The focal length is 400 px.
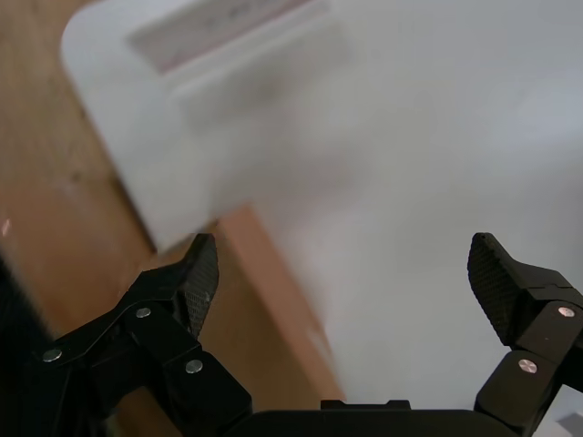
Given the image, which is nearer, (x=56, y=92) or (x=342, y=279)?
(x=342, y=279)

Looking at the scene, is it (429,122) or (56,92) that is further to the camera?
(56,92)

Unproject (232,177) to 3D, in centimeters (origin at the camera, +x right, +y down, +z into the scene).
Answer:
(-5.9, -4.2, 40.4)

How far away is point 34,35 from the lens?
71.0cm

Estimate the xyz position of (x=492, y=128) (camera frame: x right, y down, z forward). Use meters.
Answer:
(0.213, -0.095, 0.409)

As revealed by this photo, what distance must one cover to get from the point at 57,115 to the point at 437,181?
2.200ft

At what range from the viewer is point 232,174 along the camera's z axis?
1.325 ft

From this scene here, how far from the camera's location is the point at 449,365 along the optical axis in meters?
0.460

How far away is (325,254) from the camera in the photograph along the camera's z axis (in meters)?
0.423

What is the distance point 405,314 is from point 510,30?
1.048ft

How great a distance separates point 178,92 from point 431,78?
0.825 ft

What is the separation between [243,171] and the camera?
40.4 centimetres

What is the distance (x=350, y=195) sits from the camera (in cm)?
41.4

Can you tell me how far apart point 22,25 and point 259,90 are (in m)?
0.574

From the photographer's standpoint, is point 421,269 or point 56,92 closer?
point 421,269

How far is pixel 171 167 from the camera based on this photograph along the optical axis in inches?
15.65

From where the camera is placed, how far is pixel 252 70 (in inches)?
15.17

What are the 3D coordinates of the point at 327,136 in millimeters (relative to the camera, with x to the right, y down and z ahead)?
(37, -84, 402)

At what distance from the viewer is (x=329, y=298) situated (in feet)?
1.414

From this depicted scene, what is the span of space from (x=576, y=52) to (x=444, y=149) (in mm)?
172

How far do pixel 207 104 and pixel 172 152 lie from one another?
2.28 inches
